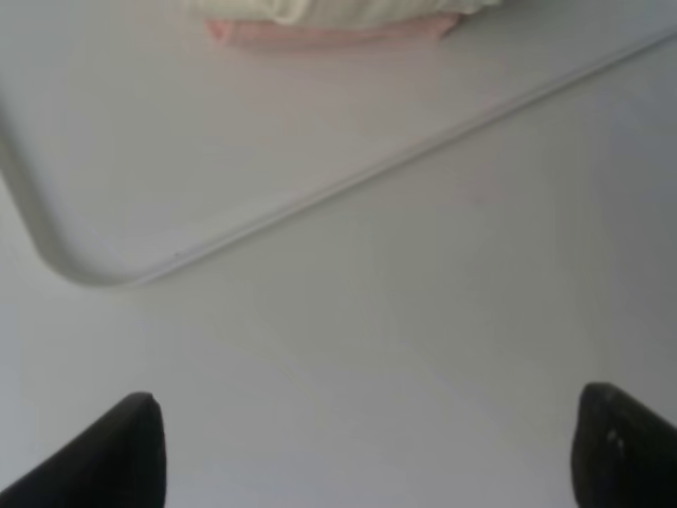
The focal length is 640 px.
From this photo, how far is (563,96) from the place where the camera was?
33.2cm

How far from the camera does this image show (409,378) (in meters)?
0.296

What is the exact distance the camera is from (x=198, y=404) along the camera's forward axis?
0.923 feet

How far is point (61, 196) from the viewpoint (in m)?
0.289

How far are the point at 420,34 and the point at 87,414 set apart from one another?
0.775 feet

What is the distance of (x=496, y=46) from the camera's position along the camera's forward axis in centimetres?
33.2

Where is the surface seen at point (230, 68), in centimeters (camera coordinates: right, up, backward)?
(-5.1, 8.7, -31.0)

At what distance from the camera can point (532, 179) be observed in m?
0.322

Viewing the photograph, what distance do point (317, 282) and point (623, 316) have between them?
151mm

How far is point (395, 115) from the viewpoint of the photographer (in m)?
0.318

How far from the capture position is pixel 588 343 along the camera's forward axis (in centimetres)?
31.1

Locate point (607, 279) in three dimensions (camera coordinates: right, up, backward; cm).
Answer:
(13.3, -1.4, -31.8)

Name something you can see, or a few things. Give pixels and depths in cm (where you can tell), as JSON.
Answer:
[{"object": "cream towel", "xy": [339, 10]}, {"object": "tray", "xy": [62, 265], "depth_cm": 28.3}, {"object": "pink towel", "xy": [318, 32], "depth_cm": 30.3}]

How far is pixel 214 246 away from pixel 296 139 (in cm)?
6.5

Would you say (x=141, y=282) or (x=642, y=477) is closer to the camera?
(x=642, y=477)

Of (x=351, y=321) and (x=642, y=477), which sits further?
(x=351, y=321)

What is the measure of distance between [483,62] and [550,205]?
3.15 inches
